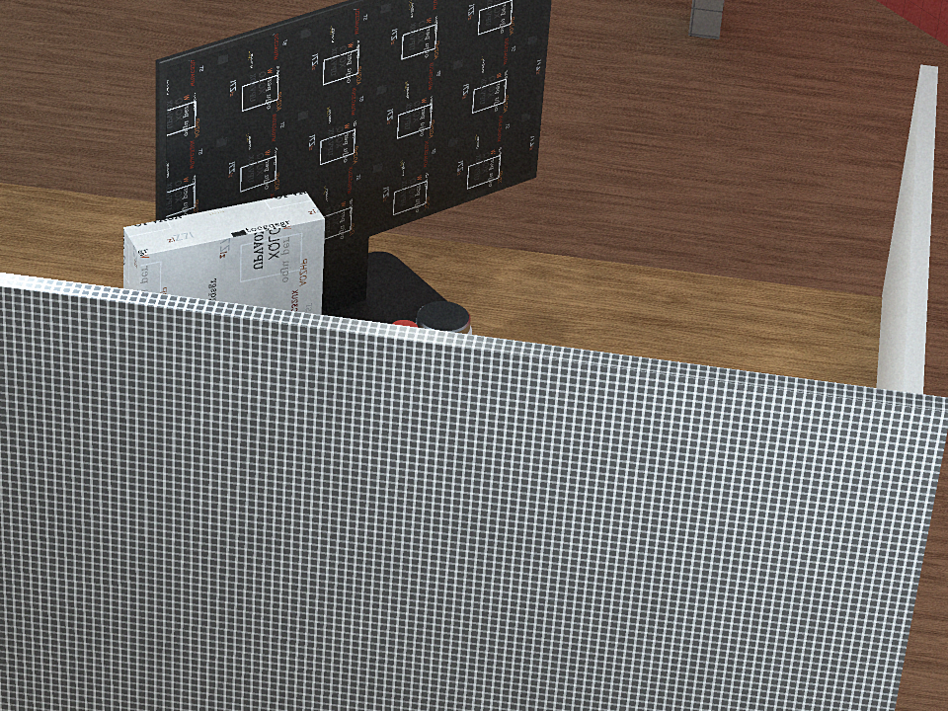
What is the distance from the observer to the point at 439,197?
3.751 metres

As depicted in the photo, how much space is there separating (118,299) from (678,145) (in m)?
3.077

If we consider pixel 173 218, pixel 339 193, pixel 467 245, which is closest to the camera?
pixel 173 218

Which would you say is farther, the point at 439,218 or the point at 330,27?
the point at 439,218

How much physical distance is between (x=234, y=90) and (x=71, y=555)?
65.9cm

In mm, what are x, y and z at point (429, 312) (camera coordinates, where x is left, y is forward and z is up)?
(50, 3593, 48)

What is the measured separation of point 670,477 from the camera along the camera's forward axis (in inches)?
112.88

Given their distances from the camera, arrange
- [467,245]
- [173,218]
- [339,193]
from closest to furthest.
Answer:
1. [173,218]
2. [339,193]
3. [467,245]

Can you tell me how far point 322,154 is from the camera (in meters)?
3.596

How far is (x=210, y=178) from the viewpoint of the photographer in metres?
3.512

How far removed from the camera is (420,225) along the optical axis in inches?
219.20

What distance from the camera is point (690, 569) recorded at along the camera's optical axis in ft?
9.602

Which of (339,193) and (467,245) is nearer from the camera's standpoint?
(339,193)

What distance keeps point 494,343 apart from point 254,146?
2.565 feet

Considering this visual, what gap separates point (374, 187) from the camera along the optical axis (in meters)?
3.675

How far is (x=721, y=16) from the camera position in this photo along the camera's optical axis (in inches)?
239.78

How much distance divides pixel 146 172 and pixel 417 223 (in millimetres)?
492

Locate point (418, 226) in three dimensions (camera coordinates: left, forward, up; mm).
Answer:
(97, 5565, 223)

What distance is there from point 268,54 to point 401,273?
0.449m

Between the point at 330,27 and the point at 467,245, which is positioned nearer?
the point at 330,27

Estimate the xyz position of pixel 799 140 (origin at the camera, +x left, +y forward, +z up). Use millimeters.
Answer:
(-593, 5859, 392)

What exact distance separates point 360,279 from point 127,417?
2.876ft

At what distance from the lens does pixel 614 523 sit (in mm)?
2908
